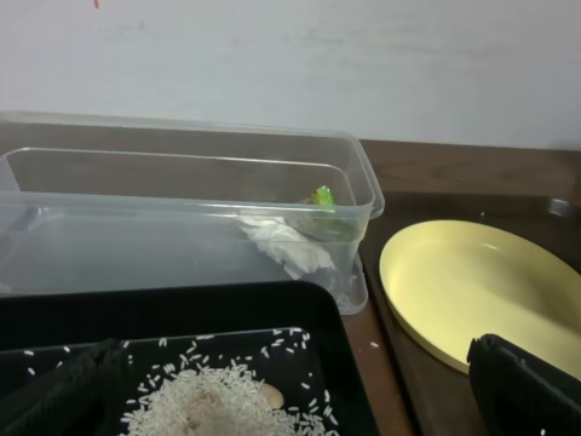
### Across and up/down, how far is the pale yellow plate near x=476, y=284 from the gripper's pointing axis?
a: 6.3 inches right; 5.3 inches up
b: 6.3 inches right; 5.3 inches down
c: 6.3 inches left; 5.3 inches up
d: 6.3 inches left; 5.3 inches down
b: 6.3 inches right; 5.3 inches down

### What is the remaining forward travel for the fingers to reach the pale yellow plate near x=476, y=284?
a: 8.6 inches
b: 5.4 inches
a: 8.6 inches

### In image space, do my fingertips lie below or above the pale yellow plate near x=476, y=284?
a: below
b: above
a: below

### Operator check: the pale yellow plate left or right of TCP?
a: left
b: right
b: right

